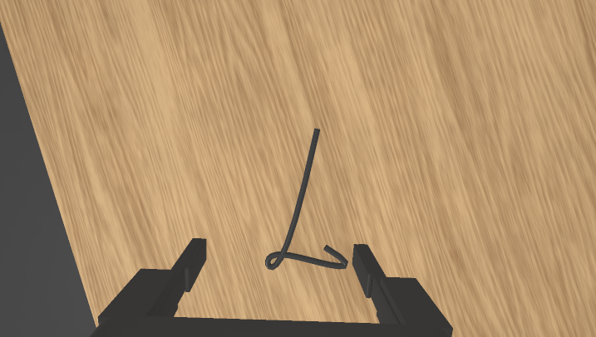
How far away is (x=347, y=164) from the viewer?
0.861ft

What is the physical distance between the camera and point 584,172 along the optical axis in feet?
0.80

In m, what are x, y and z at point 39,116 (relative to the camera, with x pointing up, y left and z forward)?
(0.054, 0.270, 0.293)

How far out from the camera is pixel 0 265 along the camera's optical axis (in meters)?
1.18

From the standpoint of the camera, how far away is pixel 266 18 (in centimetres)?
26.1

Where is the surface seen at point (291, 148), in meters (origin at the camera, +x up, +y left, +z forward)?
(0.018, 0.007, 0.267)

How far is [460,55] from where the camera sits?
24.6 centimetres

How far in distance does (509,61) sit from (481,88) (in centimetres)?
3.0

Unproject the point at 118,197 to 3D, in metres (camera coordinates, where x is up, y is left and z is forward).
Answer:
(-0.029, 0.182, 0.289)

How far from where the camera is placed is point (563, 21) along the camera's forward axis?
23.7 centimetres

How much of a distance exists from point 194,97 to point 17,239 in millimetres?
1421

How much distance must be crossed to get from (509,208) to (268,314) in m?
0.23

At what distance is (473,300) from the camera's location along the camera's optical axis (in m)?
0.26

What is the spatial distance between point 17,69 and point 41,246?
121.0 cm

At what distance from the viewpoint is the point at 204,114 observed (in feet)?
0.90

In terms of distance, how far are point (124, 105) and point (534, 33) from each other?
1.211 ft

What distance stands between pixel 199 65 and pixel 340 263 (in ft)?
0.74

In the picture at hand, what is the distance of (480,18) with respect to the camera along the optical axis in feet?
0.80
